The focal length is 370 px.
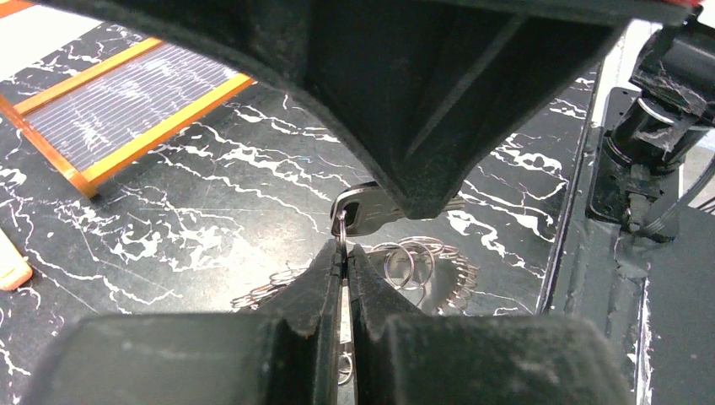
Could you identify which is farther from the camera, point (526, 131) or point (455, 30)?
point (526, 131)

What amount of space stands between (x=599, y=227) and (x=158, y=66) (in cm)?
54.4

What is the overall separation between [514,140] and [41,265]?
47.1cm

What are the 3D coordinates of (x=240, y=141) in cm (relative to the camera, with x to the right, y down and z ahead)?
(-12.2, -7.1, 40.2)

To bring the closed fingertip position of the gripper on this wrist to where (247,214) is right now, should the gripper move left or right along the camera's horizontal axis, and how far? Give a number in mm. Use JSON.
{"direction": "left", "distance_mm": 95}

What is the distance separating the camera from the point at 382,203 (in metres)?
0.124

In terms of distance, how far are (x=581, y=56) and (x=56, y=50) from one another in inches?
27.25

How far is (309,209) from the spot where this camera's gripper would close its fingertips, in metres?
0.199

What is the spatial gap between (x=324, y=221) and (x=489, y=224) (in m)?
0.149

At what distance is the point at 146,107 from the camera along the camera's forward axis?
1.405ft

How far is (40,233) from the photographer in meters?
0.340

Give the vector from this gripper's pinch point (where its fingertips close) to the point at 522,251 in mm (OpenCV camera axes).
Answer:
(149, 21, 161)

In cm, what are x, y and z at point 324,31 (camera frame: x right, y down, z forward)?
(-0.5, -3.2, 6.8)

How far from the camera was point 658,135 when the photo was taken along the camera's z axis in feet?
1.043

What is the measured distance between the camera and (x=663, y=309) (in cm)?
27.5

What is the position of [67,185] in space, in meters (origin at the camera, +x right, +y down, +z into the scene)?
(-0.295, -0.022, 0.375)

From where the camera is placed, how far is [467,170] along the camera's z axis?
10.8 cm

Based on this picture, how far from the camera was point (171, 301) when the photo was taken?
0.295 meters

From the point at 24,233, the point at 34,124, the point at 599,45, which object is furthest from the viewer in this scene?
the point at 34,124

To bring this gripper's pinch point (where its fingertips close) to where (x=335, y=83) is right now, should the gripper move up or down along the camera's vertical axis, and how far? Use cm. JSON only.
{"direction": "up", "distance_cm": 4.3}

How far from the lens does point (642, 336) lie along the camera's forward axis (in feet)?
0.870

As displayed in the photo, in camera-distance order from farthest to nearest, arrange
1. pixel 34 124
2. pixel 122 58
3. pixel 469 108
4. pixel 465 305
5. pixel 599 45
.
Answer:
pixel 122 58
pixel 34 124
pixel 465 305
pixel 469 108
pixel 599 45

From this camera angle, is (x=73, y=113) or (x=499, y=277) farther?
(x=73, y=113)

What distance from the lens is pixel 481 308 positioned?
28.3 centimetres

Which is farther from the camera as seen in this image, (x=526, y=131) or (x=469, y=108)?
(x=526, y=131)

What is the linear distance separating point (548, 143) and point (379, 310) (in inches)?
14.74

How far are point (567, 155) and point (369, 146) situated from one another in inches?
14.07
